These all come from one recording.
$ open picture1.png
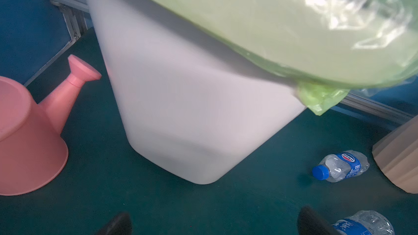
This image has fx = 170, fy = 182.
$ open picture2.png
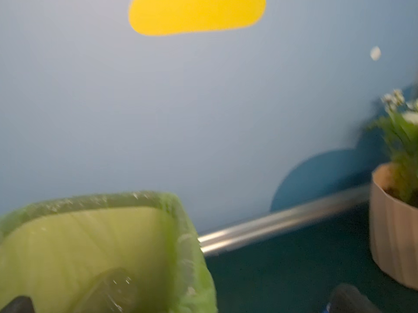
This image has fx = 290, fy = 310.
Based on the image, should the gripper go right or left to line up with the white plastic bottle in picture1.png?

Right.

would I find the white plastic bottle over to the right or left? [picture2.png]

Left.

